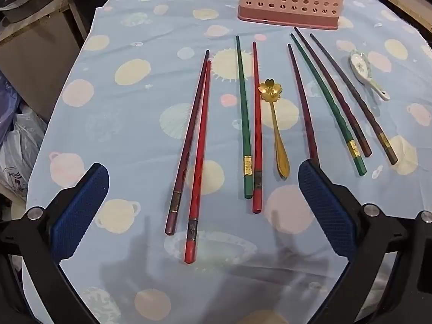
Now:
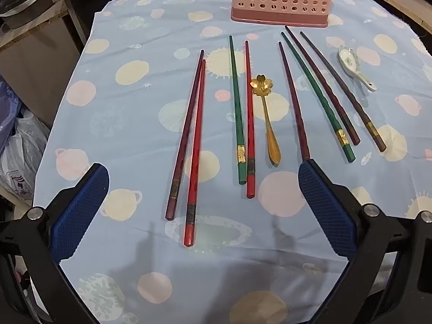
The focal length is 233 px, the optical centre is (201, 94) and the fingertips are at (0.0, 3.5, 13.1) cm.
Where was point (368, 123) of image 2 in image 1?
[380, 134]
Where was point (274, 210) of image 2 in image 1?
[281, 226]
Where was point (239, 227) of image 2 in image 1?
[243, 244]
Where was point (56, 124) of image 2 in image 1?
[51, 126]
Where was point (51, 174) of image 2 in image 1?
[47, 180]
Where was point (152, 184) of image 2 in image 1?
[151, 195]
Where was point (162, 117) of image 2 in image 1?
[163, 122]
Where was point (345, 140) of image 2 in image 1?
[357, 151]
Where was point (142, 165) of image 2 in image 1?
[141, 173]
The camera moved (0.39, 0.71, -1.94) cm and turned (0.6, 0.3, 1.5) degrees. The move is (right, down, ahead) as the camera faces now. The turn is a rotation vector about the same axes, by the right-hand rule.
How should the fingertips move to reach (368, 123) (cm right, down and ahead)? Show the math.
In image 1: (380, 134)
Lens distortion: too large to triangulate
Depth by eye ≈ 22.6 cm
Right of the camera ≈ 20.0 cm
Down from the camera ≈ 3.4 cm
Offset = (right, down, depth) - fingertips = (20.0, 3.4, 22.6) - (0.0, 3.5, 13.1) = (20.0, -0.1, 9.5) cm
Would the fingertips close on that exact spot? no
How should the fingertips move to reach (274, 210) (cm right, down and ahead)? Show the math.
In image 1: (281, 226)
Lens distortion: too large to triangulate
Depth by eye ≈ 18.4 cm
Right of the camera ≈ 6.5 cm
Down from the camera ≈ 10.4 cm
Offset = (right, down, depth) - fingertips = (6.5, 10.4, 18.4) - (0.0, 3.5, 13.1) = (6.5, 6.9, 5.3) cm
Would the fingertips close on that exact spot? no
